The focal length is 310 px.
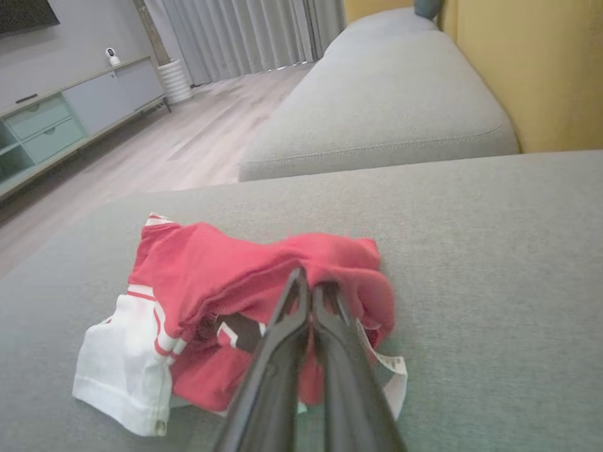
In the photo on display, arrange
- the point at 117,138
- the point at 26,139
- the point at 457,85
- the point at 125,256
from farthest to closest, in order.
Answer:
1. the point at 117,138
2. the point at 26,139
3. the point at 457,85
4. the point at 125,256

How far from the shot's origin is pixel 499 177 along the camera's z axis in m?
0.334

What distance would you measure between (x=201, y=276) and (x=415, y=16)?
6.663 ft

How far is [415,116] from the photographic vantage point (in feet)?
1.958

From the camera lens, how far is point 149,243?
27.2 cm

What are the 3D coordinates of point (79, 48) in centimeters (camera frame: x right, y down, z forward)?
(-183.0, -146.9, 262.9)

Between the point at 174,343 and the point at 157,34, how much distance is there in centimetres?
382.9

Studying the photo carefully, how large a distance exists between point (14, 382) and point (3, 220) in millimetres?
2168

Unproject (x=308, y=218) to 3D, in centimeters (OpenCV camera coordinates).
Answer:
(0.8, -0.8, 35.2)

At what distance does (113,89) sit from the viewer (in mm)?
2504

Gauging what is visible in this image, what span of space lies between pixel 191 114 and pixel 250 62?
53.09 inches

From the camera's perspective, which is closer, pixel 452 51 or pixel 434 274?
pixel 434 274

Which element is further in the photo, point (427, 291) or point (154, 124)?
point (154, 124)

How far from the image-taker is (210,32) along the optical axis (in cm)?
365.7

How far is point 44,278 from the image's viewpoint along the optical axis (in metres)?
0.412

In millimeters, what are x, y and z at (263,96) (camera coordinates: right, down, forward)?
(-318, -1089, 2706)

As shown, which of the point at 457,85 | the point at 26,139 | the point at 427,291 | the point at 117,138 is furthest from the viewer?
the point at 117,138

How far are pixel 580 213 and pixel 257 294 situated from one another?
11.51 inches

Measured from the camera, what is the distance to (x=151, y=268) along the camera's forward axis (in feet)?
0.758

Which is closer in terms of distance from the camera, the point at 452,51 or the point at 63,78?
the point at 452,51

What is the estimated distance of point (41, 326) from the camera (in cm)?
32.9

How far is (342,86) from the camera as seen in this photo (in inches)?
33.00

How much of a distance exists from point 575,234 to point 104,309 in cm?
44.2
